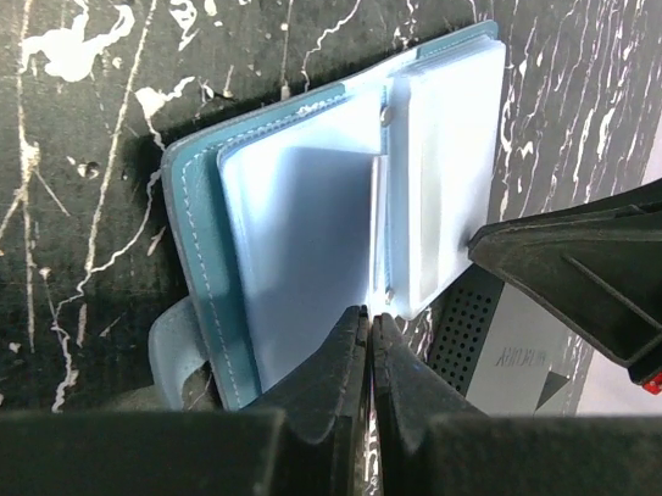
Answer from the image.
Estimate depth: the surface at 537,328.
31.5 cm
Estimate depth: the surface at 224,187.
12.1 cm
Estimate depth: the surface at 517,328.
28.1 cm
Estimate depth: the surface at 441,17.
19.1 cm
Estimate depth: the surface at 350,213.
16.3 cm
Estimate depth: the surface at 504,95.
24.8 cm
